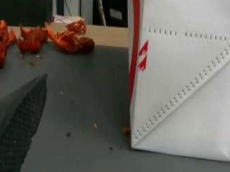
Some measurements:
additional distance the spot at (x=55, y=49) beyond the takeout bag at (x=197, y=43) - 0.30 m
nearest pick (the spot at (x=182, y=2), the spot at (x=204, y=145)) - the spot at (x=182, y=2)
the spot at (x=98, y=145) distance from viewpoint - 0.25 m
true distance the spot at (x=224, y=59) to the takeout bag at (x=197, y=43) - 0.03 m
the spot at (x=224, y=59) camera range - 0.21 m
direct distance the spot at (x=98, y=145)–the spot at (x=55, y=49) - 0.30 m
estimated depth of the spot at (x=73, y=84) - 0.36 m
